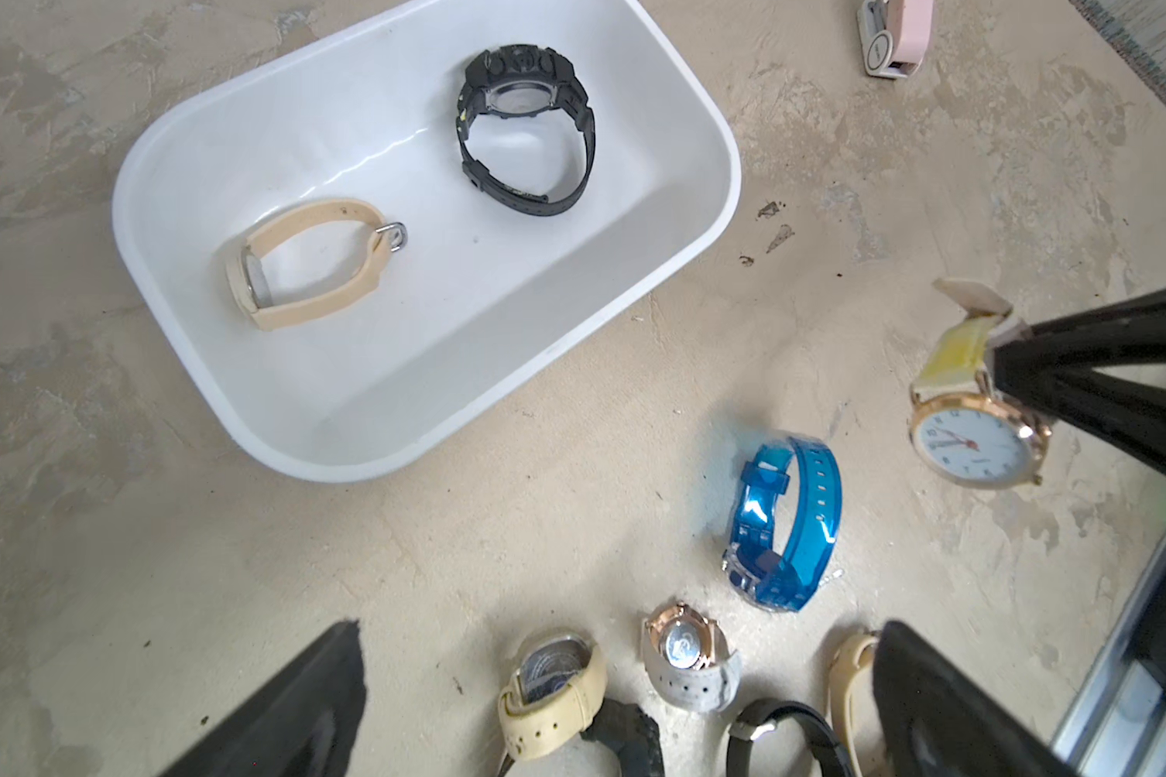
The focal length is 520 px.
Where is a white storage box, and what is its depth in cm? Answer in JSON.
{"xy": [419, 348], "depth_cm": 26.1}
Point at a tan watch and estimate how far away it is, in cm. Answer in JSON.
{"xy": [306, 265], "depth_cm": 25.9}
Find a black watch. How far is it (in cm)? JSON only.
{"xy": [527, 131], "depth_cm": 29.9}
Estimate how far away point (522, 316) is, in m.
0.273
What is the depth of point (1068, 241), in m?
0.359
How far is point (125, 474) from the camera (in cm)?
22.9
